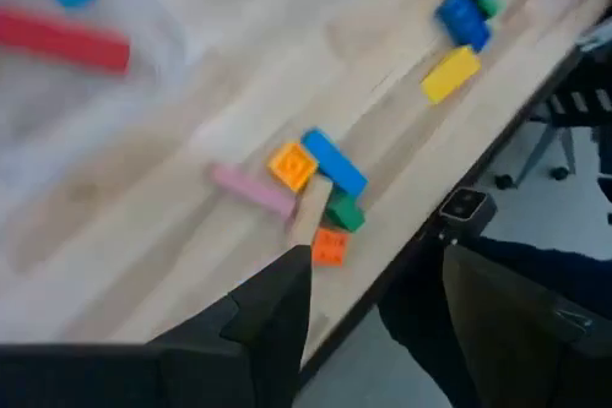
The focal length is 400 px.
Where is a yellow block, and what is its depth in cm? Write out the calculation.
Location: (458, 66)
Edge pixels: (425, 95), (472, 54)
Size in pixels = sqrt((472 - 425)**2 + (95 - 54)**2) = 62 px
True size ~ 6.6 cm
Distance = focal length * true size / size in pixels = 400 * 6.6 / 62 = 42.6 cm
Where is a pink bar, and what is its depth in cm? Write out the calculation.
Location: (264, 194)
Edge pixels: (212, 166), (293, 209)
Size in pixels = sqrt((293 - 212)**2 + (209 - 166)**2) = 92 px
True size ~ 7.7 cm
Distance = focal length * true size / size in pixels = 400 * 7.7 / 92 = 33.5 cm
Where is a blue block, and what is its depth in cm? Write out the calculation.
Location: (335, 164)
Edge pixels: (305, 134), (361, 193)
Size in pixels = sqrt((361 - 305)**2 + (193 - 134)**2) = 81 px
True size ~ 7.9 cm
Distance = focal length * true size / size in pixels = 400 * 7.9 / 81 = 39.0 cm
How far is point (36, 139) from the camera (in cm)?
27.7
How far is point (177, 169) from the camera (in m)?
0.323
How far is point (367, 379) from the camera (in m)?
1.407
